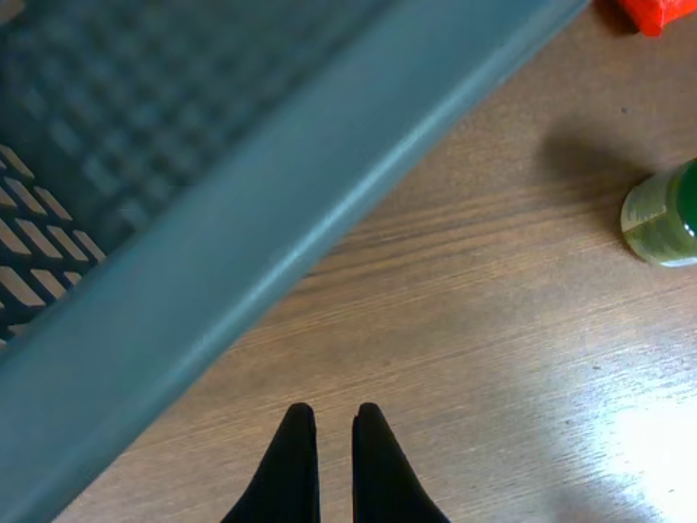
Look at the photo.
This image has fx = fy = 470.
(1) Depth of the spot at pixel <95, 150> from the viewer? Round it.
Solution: 12 in
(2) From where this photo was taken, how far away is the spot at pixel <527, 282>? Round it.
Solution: 13 in
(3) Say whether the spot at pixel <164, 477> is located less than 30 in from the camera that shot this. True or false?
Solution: true
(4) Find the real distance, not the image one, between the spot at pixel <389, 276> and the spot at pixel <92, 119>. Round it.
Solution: 9 in
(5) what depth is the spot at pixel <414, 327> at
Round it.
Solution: 13 in
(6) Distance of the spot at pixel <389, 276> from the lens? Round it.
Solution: 13 in
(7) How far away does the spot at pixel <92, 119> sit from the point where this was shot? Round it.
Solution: 12 in
